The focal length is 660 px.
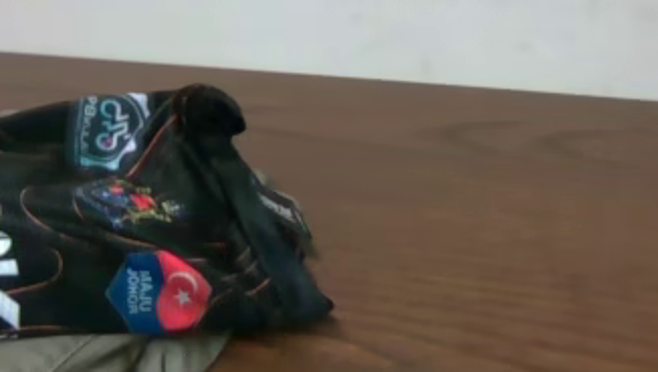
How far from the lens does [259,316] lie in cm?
31.0

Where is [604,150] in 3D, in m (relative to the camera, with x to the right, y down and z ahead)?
(0.214, -0.028, 0.483)

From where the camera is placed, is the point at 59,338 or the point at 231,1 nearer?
the point at 59,338

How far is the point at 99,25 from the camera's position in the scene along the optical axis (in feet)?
2.155

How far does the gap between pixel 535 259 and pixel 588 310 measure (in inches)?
1.94

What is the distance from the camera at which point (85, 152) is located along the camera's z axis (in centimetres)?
34.3

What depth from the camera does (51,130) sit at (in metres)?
0.349

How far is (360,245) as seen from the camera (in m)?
0.401

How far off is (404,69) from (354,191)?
187mm

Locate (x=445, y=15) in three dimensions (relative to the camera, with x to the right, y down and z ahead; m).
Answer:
(0.101, -0.148, 0.559)

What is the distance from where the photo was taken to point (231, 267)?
0.301 metres

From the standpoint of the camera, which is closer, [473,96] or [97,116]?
[97,116]

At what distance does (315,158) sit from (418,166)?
0.249ft

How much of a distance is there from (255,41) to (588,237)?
36.1 centimetres

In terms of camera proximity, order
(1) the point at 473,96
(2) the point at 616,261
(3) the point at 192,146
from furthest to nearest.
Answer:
(1) the point at 473,96 > (2) the point at 616,261 > (3) the point at 192,146

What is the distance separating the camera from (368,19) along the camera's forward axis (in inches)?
22.74

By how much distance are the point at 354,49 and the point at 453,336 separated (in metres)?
0.335

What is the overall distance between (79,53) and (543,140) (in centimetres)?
45.0

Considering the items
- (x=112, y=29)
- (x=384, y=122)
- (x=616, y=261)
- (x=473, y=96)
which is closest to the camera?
(x=616, y=261)

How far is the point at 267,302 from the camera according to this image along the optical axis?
30.8cm

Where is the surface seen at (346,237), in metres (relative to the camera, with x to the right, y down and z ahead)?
(0.012, 0.032, 0.408)

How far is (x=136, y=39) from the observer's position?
2.145ft
